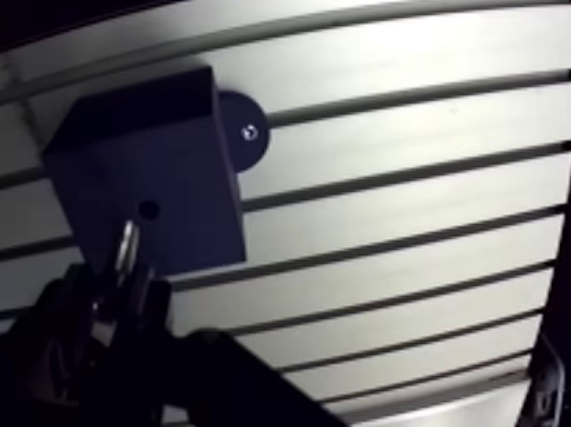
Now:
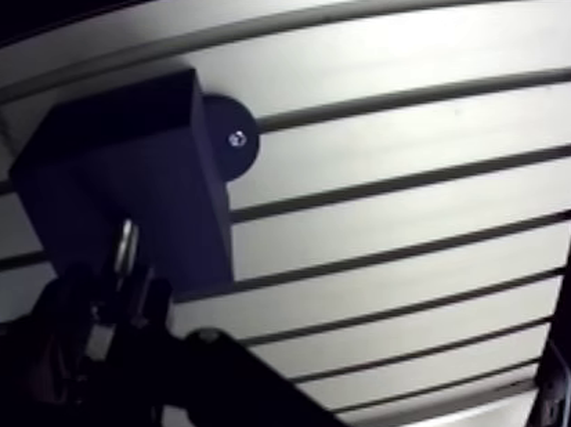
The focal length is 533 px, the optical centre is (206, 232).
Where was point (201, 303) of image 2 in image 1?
[210, 289]
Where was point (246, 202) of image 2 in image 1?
[256, 193]
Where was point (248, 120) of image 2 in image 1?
[259, 116]
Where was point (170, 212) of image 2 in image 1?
[192, 195]
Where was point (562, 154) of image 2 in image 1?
[551, 151]
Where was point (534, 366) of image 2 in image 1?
[526, 358]
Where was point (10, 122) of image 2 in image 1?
[37, 112]
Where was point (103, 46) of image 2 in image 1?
[127, 43]
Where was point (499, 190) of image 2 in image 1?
[493, 184]
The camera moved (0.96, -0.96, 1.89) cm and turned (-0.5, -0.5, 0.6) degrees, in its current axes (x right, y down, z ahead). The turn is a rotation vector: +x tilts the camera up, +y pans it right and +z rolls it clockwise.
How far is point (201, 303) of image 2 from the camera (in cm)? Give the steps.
Same point in image 1: (210, 289)
Lens distortion: small
Corrected for the turn = (210, 289) rotated by (0.5, 0.5, -0.6) degrees = (215, 284)
Disparity in y = 284 - 303 = -19 px
Pixels from centre = 284 - 232 = 52 px
Depth = (focal length × move down - pixels from centre × move ahead) / disparity = (533 × (-0.96) - 52 × 1.89) / (-19) = (-511.68 - 98.28) / (-19) = -609.96 / (-19) = 32.1 cm
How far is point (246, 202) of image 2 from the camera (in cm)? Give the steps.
Same point in image 1: (256, 193)
Lens distortion: small
Corrected for the turn = (256, 193) rotated by (0.5, 0.5, -0.6) degrees = (260, 188)
Disparity in x = 260 - 246 = 14 px
Pixels from centre = 260 - 206 = 54 px
Depth = (focal length × move right - pixels from centre × move ahead) / disparity = (533 × 0.96 - 54 × 1.89) / 14 = (511.68 - 102.06) / 14 = 409.62 / 14 = 29.3 cm
